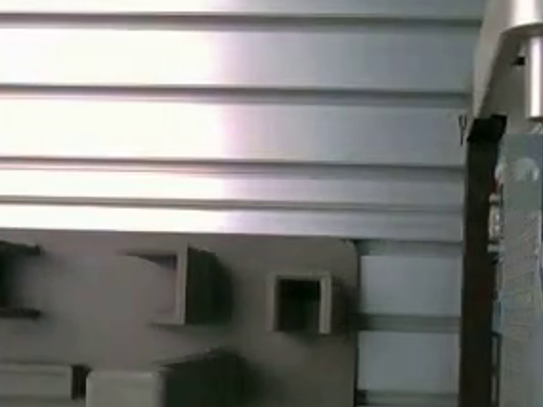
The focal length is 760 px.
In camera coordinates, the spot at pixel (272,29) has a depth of 16.8 in.
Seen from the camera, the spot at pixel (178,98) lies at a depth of 16.9 in.
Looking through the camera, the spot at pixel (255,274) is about 15.8 in away.
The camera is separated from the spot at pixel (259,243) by 15.9 in.
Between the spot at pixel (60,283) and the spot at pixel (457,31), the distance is 9.9 in.
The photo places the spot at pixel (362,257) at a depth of 15.7 in.
